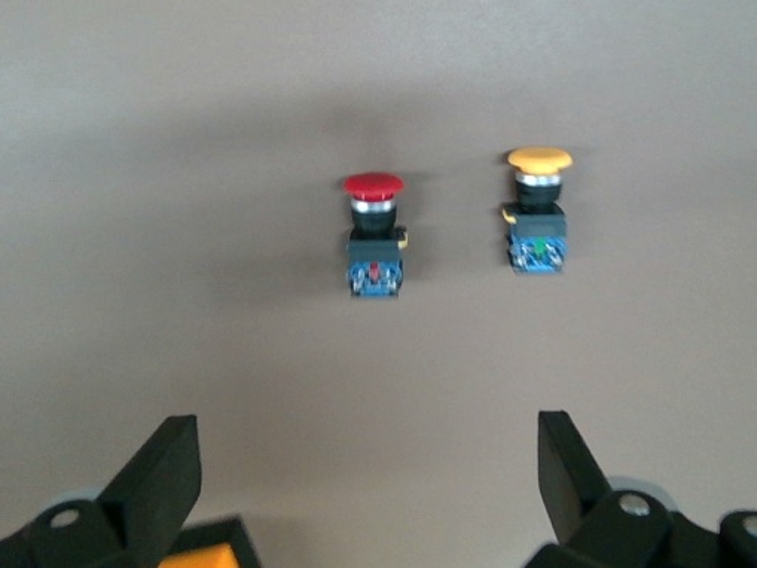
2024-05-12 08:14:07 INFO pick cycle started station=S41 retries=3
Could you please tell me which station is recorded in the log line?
Station S41
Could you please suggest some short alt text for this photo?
Red and yellow push buttons below a plain grey expanse, gripper jaws nearby
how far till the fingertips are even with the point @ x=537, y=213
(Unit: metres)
Measured along the approach axis, the fingertips are short of the point @ x=537, y=213 by 0.208 meters.
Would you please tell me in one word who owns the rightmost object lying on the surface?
Unknown
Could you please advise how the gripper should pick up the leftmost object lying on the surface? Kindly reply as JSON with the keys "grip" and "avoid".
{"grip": "hold gently by the sides of the dark middle section", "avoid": "pressing the red cap"}
